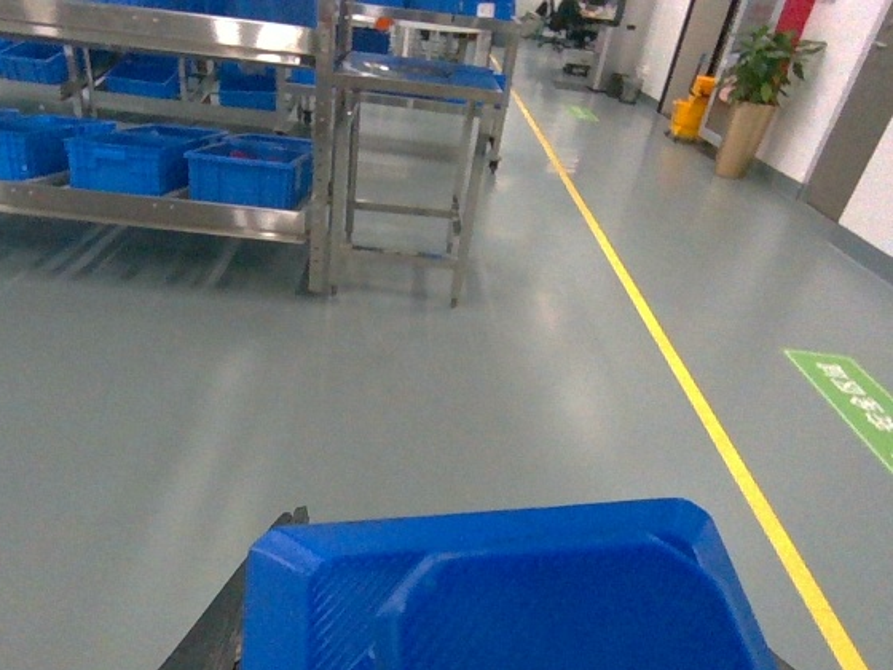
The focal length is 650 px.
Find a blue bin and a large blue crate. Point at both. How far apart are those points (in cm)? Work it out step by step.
Blue bin: pixel (487, 642), depth ≈ 6.2 cm
Large blue crate: pixel (260, 176), depth ≈ 206.8 cm
Gap across the image ≈ 86.8 cm
Depth gap = 206.8 - 6.2 = 200.6 cm
Straight-line distance = sqrt(gap across the image^2 + depth gap^2) = sqrt(86.8^2 + 200.6^2) = 218.6 cm
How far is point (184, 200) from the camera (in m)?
2.100
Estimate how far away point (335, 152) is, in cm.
220.6
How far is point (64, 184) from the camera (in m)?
2.176
